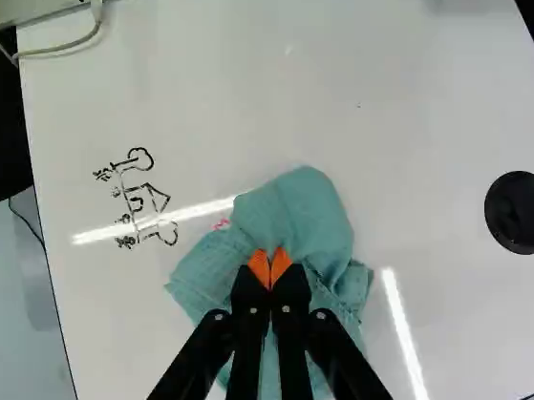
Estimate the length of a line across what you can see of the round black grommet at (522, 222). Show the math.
Physical size ≈ 9.1 cm
Edge pixels: (522, 171), (522, 254)
Size in pixels = 254 − 171 = 83 px
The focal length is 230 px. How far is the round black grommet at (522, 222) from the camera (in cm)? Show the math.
Depth = focal length × physical size / size in pixels = 230 × 9.1 / 83 = 25.2 cm
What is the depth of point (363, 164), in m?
0.24
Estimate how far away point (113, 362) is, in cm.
22.3
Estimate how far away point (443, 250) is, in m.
0.24
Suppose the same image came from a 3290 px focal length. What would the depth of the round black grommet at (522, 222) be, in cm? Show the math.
Depth = focal length × physical size / size in pixels = 3290 × 9.1 / 83 = 360.7 cm
